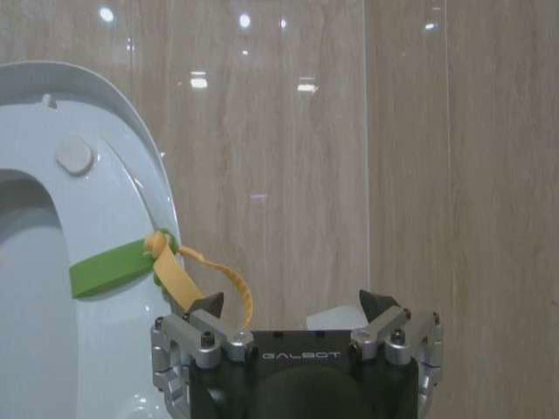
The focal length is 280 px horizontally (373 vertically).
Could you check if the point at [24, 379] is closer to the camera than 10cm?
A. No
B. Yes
A.
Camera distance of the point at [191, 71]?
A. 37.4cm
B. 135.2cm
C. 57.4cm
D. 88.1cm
C.
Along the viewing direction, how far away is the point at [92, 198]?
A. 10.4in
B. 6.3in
A.
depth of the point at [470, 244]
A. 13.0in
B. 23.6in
A.
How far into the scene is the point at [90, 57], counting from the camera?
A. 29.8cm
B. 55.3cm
B.
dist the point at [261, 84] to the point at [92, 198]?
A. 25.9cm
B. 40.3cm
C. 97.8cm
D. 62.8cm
B.
